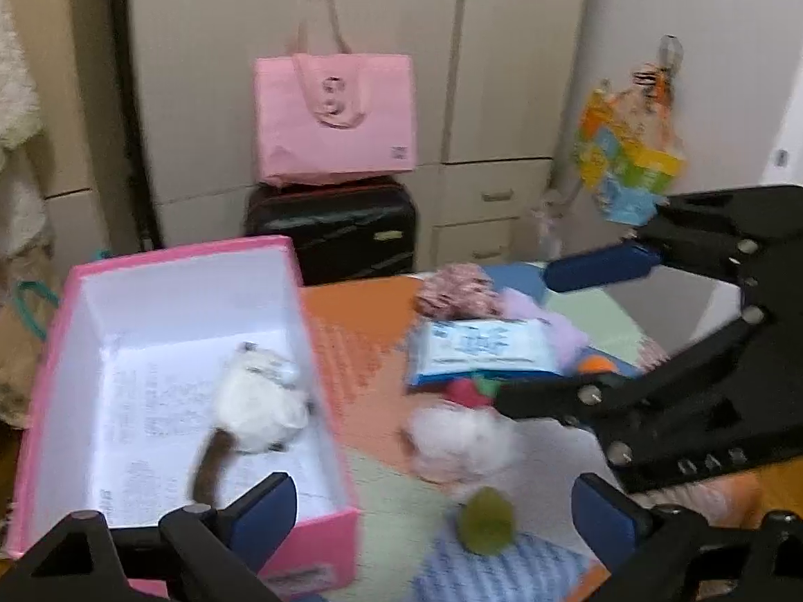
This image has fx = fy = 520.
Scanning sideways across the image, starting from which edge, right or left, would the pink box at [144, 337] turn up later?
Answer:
right
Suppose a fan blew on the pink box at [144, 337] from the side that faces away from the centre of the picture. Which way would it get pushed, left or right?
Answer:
right
